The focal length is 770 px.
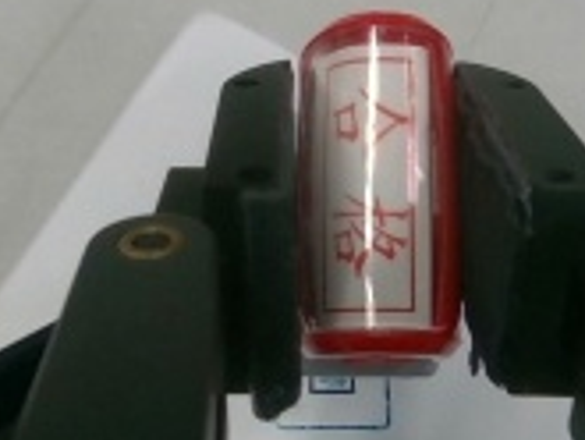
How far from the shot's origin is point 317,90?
10.9cm

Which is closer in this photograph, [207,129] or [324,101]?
[324,101]

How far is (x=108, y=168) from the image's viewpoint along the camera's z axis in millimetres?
180

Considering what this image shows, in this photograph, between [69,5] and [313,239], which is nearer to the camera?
[313,239]

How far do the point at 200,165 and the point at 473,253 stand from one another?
0.093 metres

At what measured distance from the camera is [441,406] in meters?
0.161

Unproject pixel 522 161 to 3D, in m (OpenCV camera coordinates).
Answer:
(0.026, -0.007, 0.085)

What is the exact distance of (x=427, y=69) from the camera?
0.351 ft

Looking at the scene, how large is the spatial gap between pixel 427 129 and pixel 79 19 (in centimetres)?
12.0

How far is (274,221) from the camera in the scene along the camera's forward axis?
84mm

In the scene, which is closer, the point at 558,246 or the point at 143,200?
the point at 558,246

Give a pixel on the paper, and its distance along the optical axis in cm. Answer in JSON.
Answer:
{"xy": [171, 115], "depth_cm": 18.4}

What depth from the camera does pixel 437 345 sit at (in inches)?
3.97

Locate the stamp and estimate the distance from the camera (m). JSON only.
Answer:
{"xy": [377, 193], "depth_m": 0.102}

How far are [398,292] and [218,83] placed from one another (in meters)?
0.101

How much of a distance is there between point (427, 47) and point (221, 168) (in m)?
0.038

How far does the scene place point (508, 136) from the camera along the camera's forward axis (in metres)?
0.091

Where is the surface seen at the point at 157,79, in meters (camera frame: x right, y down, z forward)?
(-0.032, -0.034, 0.187)

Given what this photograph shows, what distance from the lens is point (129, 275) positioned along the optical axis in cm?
7.5
